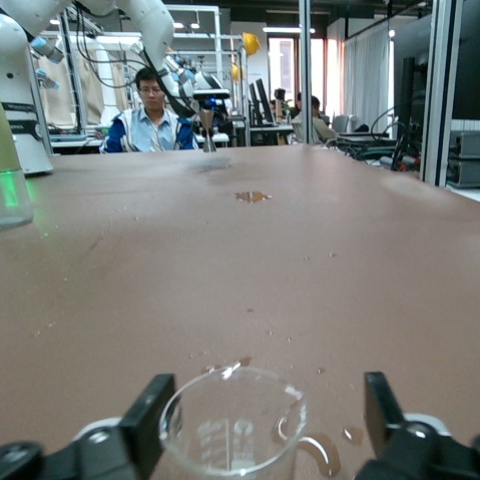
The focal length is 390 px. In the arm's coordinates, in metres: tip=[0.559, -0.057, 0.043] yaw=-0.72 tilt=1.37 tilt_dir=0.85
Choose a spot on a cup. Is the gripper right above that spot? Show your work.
Cup: pixel (232, 424)
Spot straight below the gripper: (274, 468)
Gap right in the picture: about -0.024 m
Gap up in the picture: about 0.031 m
Picture right, in the arm's axes = (cos(yaw), sin(yaw)) = (cos(-0.72), sin(-0.72)) = (0.752, -0.659)
Picture up, in the arm's axes = (-sin(yaw), cos(yaw)) = (0.659, 0.752)
Move = gap right * picture right + gap up * picture up = -0.024 * (0.752, -0.659) + 0.031 * (0.659, 0.752) = (0.002, 0.039) m
Goal = tip + move = (0.559, -0.057) + (0.002, 0.039) = (0.561, -0.018) m
Distance to move = sqrt(0.002^2 + 0.039^2) = 0.039 m
Lined up (within 0.02 m)? 0.039 >= 0.02, so no
